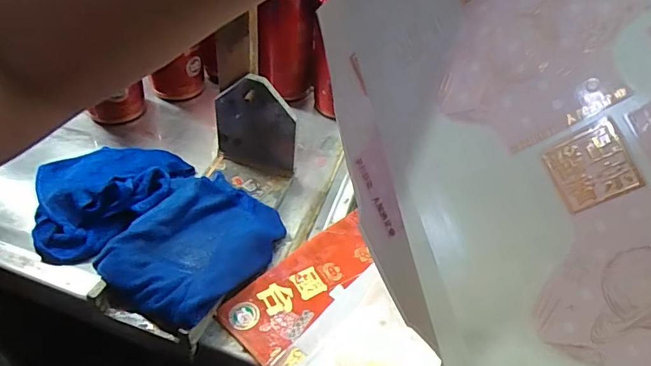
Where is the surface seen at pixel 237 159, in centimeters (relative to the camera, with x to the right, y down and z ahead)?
(-10.7, -2.9, 57.5)

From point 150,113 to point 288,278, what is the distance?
31.8cm

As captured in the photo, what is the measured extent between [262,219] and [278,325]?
11.7cm

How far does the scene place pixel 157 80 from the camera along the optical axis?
2.061 feet

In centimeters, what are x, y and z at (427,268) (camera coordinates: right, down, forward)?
(5.1, 4.3, 24.0)

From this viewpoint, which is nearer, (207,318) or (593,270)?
(593,270)

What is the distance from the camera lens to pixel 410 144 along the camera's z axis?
25.2 centimetres

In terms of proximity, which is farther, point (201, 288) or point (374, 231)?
point (201, 288)

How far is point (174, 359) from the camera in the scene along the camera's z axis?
50.0 cm

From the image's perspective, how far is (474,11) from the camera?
0.771 ft

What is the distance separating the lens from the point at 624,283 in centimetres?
18.4

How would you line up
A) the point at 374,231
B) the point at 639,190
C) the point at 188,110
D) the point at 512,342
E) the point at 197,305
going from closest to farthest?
the point at 639,190
the point at 512,342
the point at 374,231
the point at 197,305
the point at 188,110

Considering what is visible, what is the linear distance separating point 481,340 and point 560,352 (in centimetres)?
3.2

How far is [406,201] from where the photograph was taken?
25.2 centimetres

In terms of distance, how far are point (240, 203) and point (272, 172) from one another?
73mm

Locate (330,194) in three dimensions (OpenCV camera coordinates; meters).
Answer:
(0.007, 0.014, 0.574)

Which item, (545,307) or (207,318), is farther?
(207,318)

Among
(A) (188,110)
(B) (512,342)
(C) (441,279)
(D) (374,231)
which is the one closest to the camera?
(B) (512,342)

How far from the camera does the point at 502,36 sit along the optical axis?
8.73 inches

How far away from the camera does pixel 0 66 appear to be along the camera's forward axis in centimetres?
26.3

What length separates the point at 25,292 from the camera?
17.98 inches

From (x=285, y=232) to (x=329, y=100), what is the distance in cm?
22.3

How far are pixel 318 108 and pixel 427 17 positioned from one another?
43.3 cm
